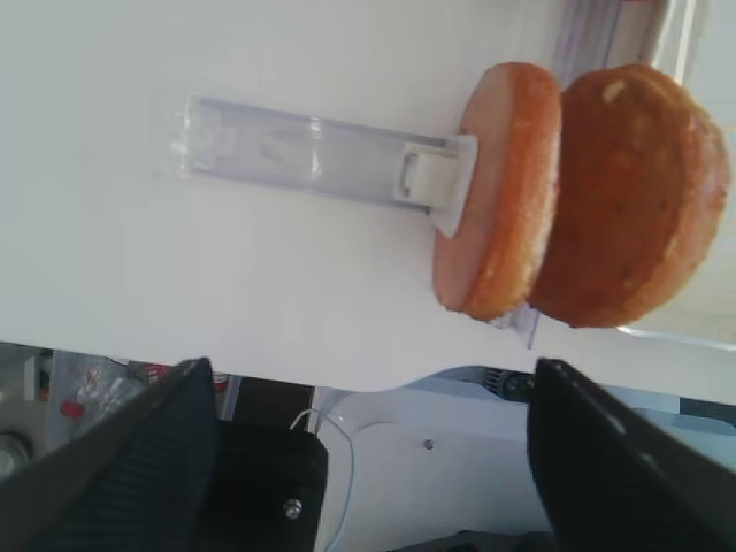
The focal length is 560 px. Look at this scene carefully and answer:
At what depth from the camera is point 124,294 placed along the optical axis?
0.27m

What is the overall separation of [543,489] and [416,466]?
45.1 cm

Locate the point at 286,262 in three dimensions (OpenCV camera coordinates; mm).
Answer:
(-39, 6, 266)

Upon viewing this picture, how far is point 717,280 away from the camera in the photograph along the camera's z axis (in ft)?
0.92

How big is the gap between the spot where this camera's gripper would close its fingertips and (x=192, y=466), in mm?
39

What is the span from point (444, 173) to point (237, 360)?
138mm

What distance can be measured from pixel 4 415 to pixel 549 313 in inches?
44.70

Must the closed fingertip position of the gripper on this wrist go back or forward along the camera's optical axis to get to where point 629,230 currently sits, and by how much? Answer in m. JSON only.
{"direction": "forward", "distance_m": 0.061}

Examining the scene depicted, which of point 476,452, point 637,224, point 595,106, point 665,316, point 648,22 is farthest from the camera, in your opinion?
point 476,452

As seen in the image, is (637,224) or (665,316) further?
(665,316)

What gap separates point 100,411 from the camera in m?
0.81

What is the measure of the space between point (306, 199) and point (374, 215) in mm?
32

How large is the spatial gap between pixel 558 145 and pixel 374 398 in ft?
1.33

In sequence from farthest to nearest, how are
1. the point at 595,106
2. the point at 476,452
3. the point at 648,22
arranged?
the point at 476,452
the point at 648,22
the point at 595,106

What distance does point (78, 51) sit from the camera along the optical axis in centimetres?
24.2

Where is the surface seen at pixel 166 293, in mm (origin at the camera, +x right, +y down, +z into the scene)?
(-96, 20, 266)

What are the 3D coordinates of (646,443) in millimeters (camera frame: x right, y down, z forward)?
(41, 28, 83)

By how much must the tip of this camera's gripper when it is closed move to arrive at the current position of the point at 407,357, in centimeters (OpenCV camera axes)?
(1.8, 2.5, 16.0)

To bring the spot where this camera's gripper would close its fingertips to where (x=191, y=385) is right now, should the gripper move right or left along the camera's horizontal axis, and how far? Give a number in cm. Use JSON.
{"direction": "left", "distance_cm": 3.3}

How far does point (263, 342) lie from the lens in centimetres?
27.5

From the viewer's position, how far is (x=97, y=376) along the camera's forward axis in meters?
0.82

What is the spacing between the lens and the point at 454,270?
7.88 inches

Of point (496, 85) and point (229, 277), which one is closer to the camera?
point (496, 85)

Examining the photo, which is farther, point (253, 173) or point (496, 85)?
point (253, 173)

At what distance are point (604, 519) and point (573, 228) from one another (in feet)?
0.44

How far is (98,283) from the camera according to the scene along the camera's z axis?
0.26 metres

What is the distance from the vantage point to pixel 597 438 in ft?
0.29
